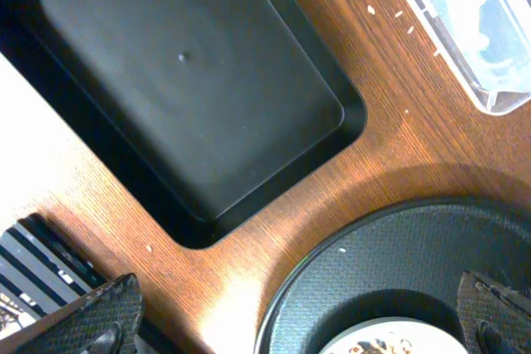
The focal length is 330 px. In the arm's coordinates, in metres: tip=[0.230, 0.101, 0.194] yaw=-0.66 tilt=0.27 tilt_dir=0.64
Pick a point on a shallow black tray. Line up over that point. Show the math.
Shallow black tray: at (181, 103)
Where the gripper would land: (284, 167)
Gap right in the image ≈ -0.089 m
Gap up in the image ≈ 0.056 m
Image right, in the arm's axes = (cos(yaw), sin(yaw)) = (cos(-0.66), sin(-0.66)) = (0.790, -0.613)
Image up, in the arm's axes = (-sin(yaw), cos(yaw)) = (0.613, 0.790)
Move = gap right × image right + gap up × image up = -0.089 × (0.790, -0.613) + 0.056 × (0.613, 0.790) = (-0.036, 0.099) m
Target = tip + move = (0.230, 0.101) + (-0.036, 0.099) = (0.194, 0.200) m
Distance to move = √((-0.036)² + 0.099²) = 0.105 m
Lined up to begin with (within 0.02 m)? 0.105 ≥ 0.02, so no
